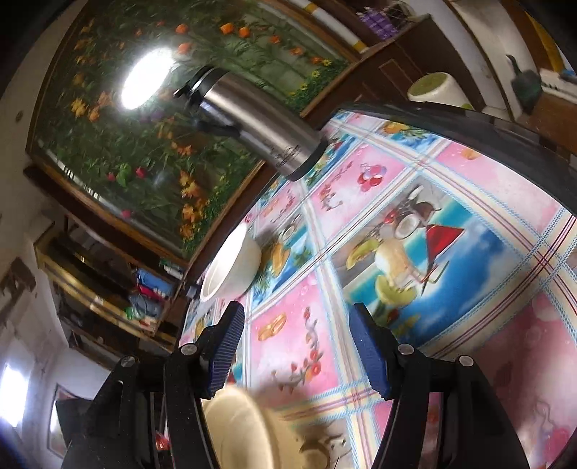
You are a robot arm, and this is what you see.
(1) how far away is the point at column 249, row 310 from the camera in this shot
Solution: 30.7 centimeters.
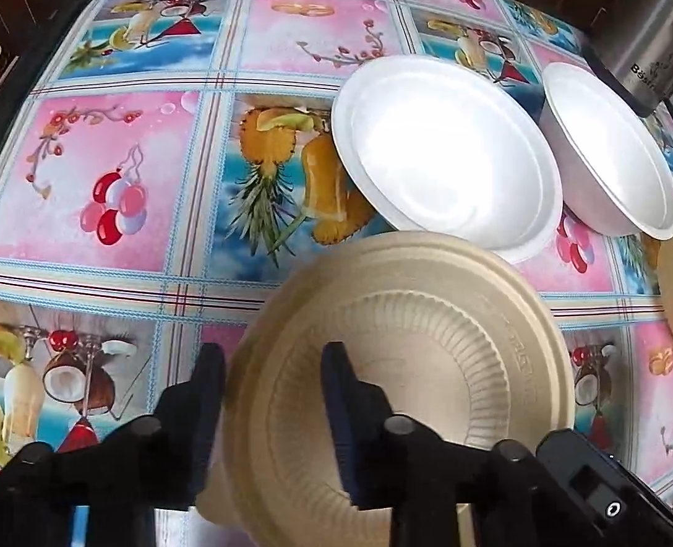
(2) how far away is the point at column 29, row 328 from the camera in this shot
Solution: 14.6 centimeters.
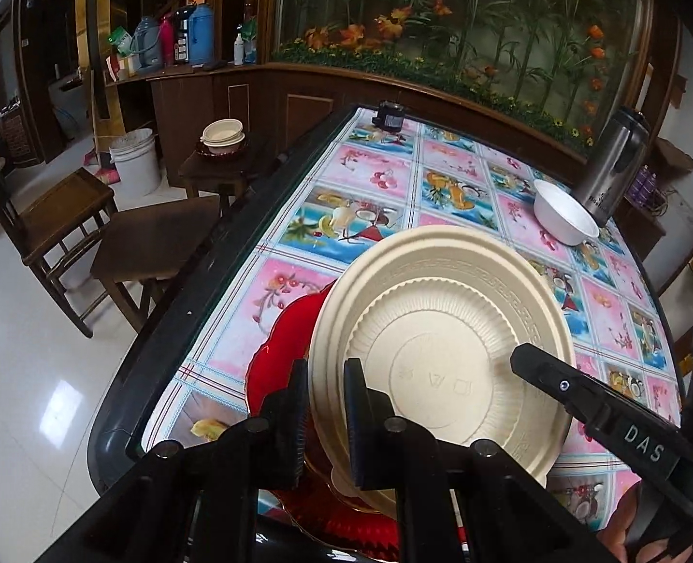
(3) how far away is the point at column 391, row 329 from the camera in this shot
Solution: 15.6 centimeters.
